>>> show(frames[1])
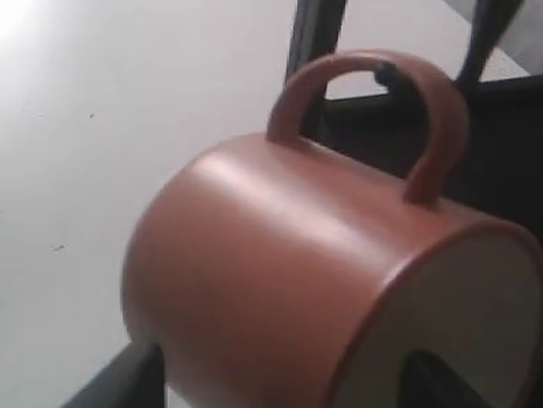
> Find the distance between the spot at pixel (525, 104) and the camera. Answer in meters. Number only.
0.273
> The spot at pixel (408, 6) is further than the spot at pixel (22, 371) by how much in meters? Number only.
0.288
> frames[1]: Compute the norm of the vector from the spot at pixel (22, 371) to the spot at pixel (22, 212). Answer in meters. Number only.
0.118
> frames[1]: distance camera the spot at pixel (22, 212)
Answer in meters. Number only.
0.455
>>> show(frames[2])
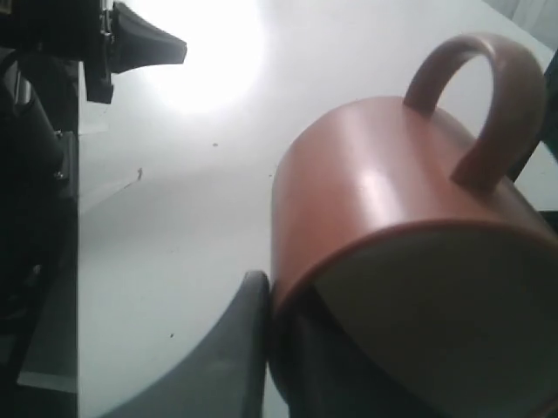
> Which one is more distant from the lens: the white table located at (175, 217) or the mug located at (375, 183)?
white table
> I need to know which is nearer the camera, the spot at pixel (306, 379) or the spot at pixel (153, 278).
spot at pixel (306, 379)
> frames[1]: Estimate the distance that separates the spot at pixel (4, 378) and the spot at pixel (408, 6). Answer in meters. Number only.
0.501
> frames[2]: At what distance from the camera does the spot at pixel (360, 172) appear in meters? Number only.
0.103
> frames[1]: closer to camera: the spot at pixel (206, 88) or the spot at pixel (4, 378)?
spot at pixel (4, 378)
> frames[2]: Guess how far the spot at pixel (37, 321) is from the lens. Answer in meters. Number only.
0.376
